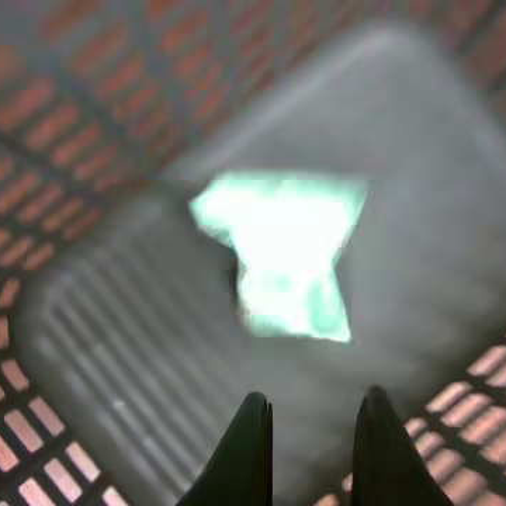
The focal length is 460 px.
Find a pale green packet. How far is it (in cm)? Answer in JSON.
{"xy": [279, 215], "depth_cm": 31.5}
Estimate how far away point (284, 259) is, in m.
0.31
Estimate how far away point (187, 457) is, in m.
0.30
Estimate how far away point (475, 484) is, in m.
0.21
